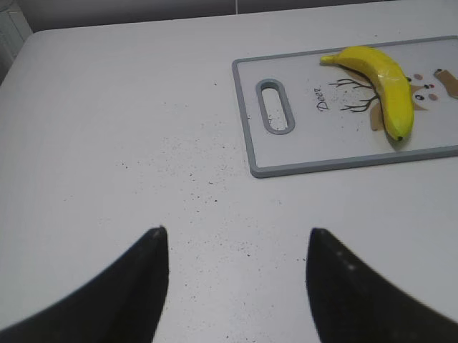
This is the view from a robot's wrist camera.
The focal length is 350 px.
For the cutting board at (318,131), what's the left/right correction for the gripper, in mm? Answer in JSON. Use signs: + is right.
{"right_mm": 106}
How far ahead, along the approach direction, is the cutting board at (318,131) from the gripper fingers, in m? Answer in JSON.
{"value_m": 0.328}
